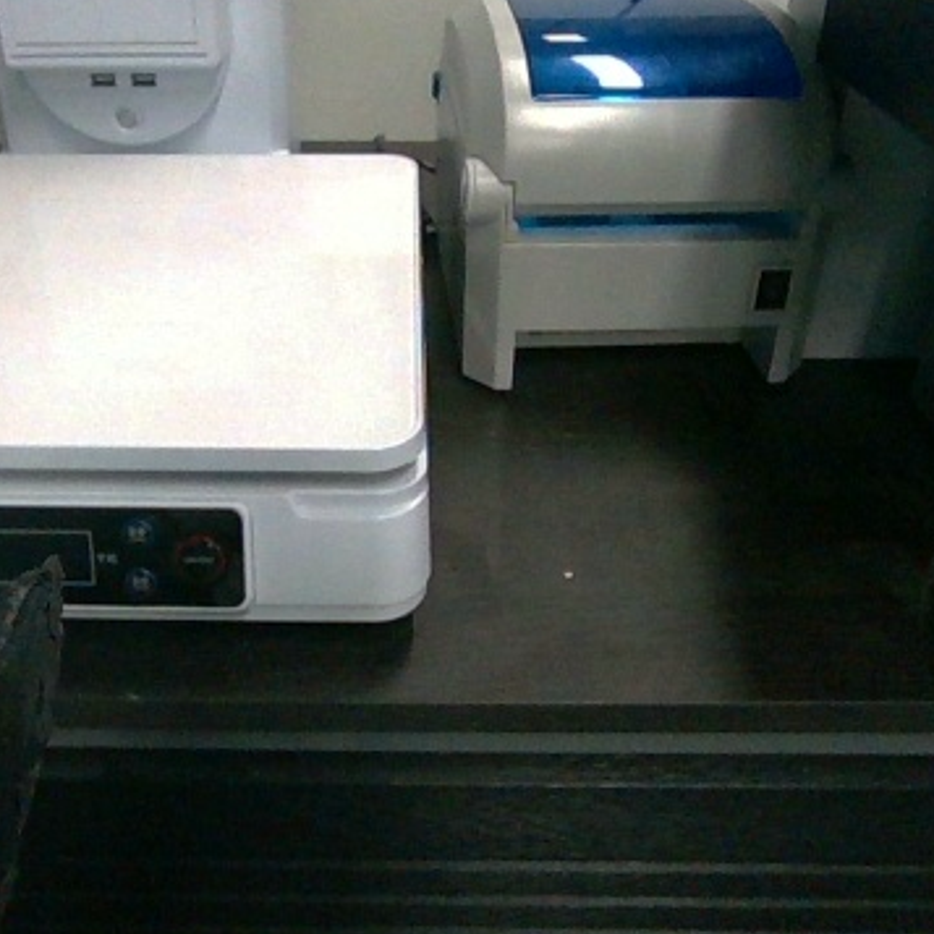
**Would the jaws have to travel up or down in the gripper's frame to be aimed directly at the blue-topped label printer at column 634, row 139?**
In gripper coordinates, the vertical direction toward the blue-topped label printer at column 634, row 139 is down.

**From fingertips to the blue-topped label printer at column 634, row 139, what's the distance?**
Distance from the claw tips to the blue-topped label printer at column 634, row 139 is estimated at 41.0 cm.

